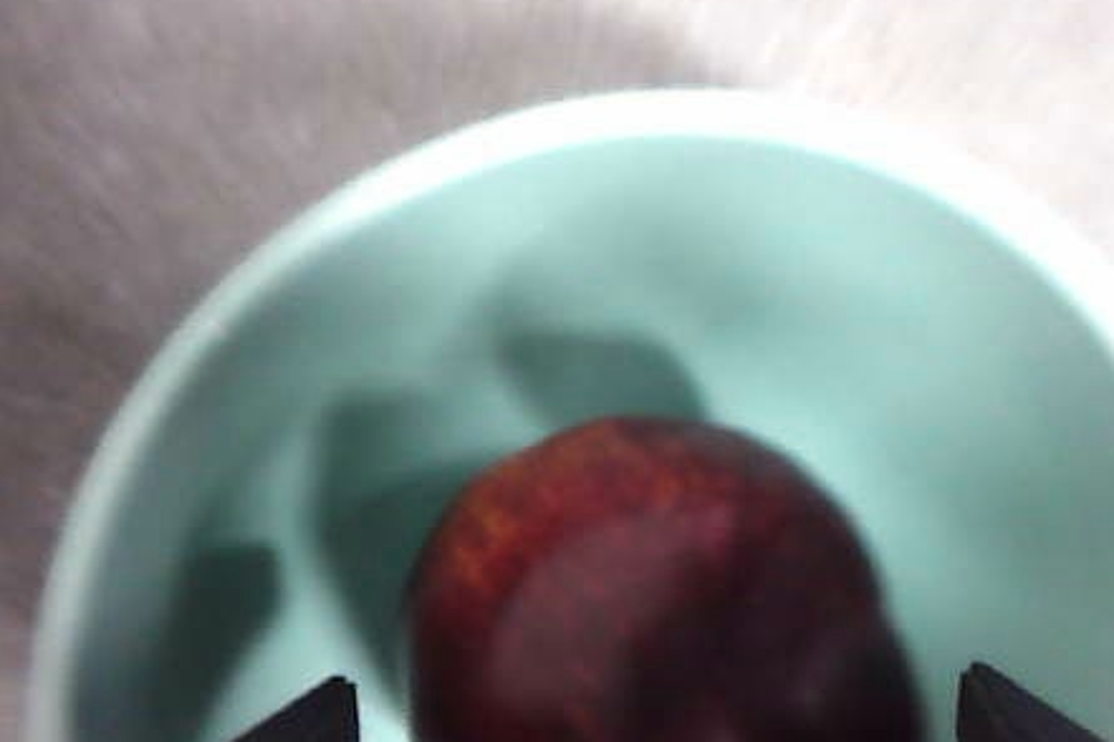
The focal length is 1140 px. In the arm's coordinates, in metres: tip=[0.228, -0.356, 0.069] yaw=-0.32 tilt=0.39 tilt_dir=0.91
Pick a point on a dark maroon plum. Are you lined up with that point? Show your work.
Dark maroon plum: at (658, 692)
Spot straight below the gripper: (672, 703)
Error right in the image ≈ -0.003 m
Error up in the image ≈ 0.003 m
Image right, in the arm's axes = (cos(yaw), sin(yaw)) = (cos(-0.32), sin(-0.32)) = (0.949, -0.315)
Image up, in the arm's axes = (-sin(yaw), cos(yaw)) = (0.315, 0.949)
Move = error right × image right + error up × image up = -0.003 × (0.949, -0.315) + 0.003 × (0.315, 0.949) = (-0.002, 0.004) m
Target = tip + move = (0.228, -0.356) + (-0.002, 0.004) = (0.226, -0.352) m
Distance to move = √((-0.002)² + 0.004²) = 0.004 m
Lined up (within 0.02 m)? 0.004 < 0.02, so yes
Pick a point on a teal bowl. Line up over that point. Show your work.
Teal bowl: at (986, 364)
Spot straight below the gripper: (672, 703)
Error right in the image ≈ 0.040 m
Error up in the image ≈ 0.036 m
Image right, in the arm's axes = (cos(yaw), sin(yaw)) = (cos(-0.32), sin(-0.32)) = (0.949, -0.315)
Image up, in the arm's axes = (-sin(yaw), cos(yaw)) = (0.315, 0.949)
Move = error right × image right + error up × image up = 0.040 × (0.949, -0.315) + 0.036 × (0.315, 0.949) = (0.049, 0.022) m
Target = tip + move = (0.228, -0.356) + (0.049, 0.022) = (0.277, -0.334) m
Distance to move = √(0.049² + 0.022²) = 0.054 m
Lined up to begin with (within 0.02 m)? 0.054 ≥ 0.02, so no
